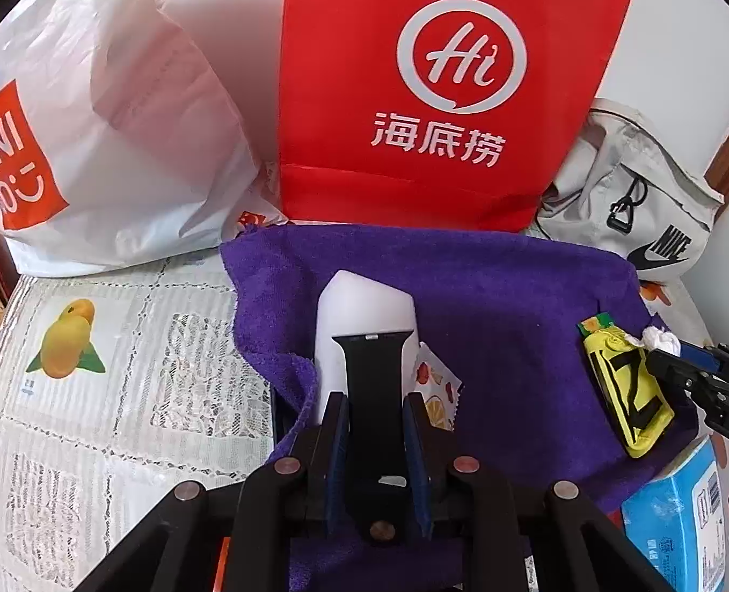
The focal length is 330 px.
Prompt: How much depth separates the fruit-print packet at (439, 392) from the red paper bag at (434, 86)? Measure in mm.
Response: 30 mm.

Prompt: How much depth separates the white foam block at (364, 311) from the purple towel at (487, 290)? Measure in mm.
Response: 78 mm.

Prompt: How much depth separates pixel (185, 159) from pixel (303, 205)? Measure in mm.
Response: 93 mm.

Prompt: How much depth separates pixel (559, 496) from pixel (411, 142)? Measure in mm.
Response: 154 mm.

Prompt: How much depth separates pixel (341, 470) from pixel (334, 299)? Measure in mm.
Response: 83 mm.

